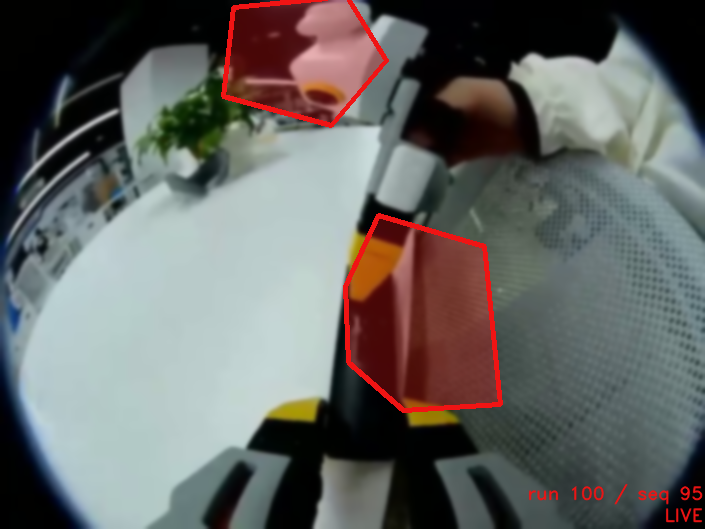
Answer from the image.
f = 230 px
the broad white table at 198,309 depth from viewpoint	17.3 centimetres.
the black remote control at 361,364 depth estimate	12.3 centimetres.
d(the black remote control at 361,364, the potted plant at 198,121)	61.3 centimetres.
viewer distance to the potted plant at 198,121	33.9 centimetres.
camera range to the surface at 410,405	9.7 centimetres.
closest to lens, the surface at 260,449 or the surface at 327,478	The surface at 260,449.
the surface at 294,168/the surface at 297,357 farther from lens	The surface at 294,168.
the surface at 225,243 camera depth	25.0 centimetres.
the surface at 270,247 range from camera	23.6 centimetres.
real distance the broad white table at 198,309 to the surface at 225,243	10.9 centimetres.
